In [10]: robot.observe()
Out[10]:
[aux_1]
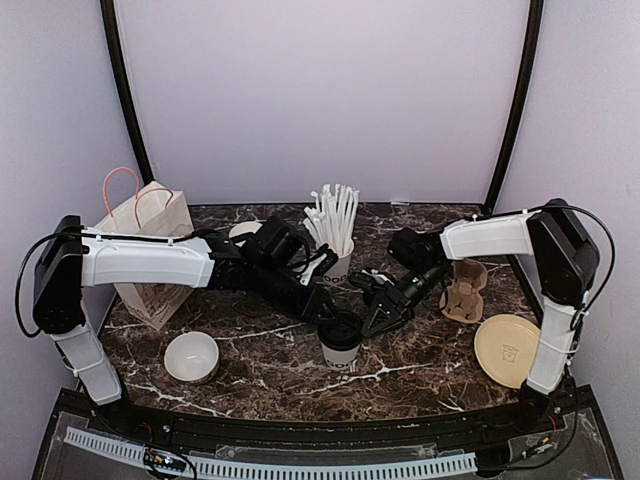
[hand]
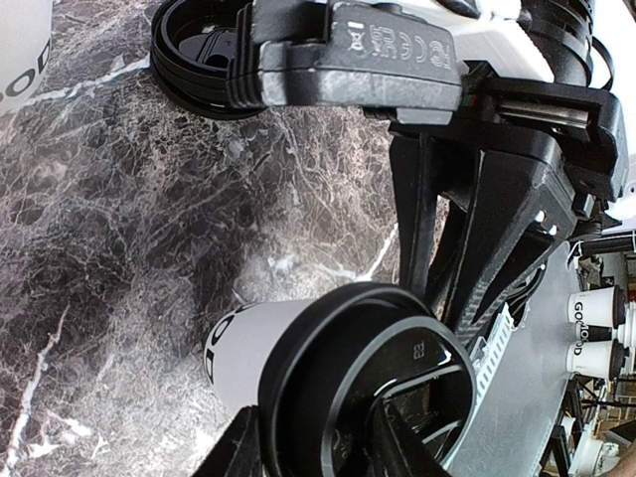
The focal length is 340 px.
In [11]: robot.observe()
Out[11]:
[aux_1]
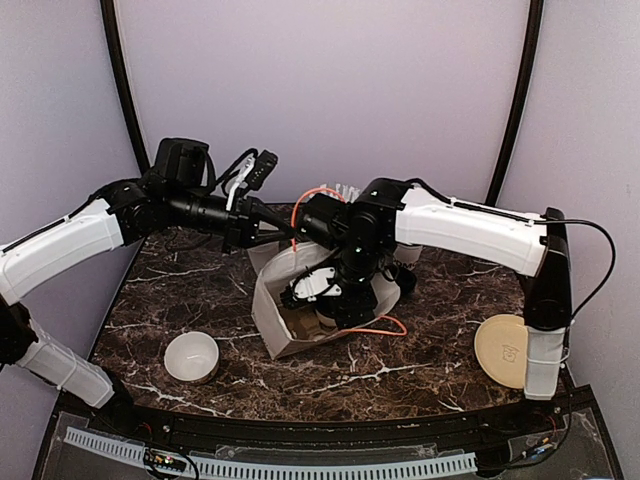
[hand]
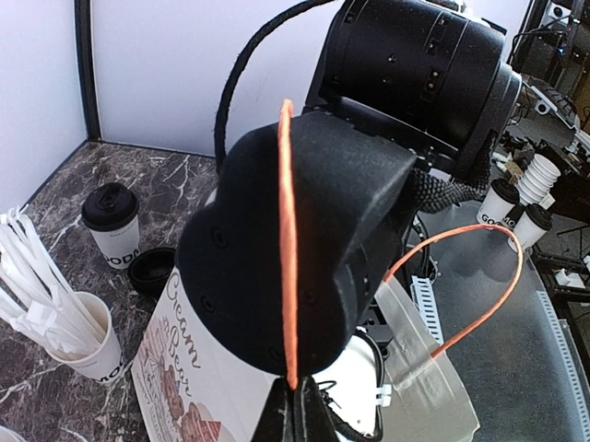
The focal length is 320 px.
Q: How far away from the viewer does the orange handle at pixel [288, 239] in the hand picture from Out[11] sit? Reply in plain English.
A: Around 7.2 cm.
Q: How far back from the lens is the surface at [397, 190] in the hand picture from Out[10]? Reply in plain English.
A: Around 13.3 cm.
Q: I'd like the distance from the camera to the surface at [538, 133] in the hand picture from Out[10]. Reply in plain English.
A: Estimated at 8.1 cm.
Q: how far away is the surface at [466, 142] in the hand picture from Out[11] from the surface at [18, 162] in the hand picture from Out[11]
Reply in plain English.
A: ~74.2 cm
